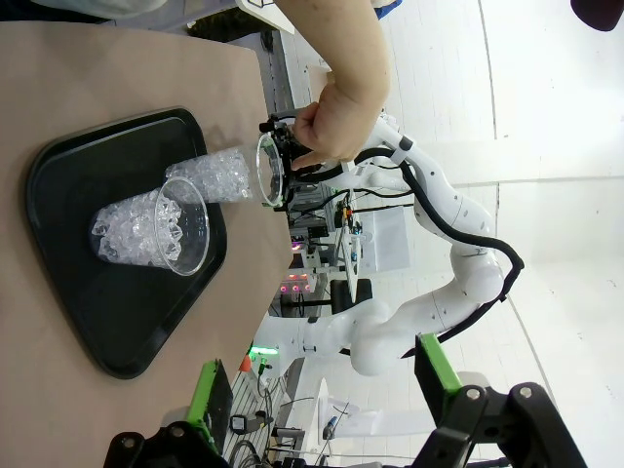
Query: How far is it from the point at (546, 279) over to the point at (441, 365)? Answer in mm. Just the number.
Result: 4026
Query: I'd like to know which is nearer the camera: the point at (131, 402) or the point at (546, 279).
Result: point at (131, 402)
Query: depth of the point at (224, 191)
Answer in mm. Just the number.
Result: 421
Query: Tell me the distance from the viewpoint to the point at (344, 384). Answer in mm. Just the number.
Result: 2832
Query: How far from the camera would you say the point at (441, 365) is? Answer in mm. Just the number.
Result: 124
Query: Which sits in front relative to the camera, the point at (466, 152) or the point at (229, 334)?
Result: point at (229, 334)
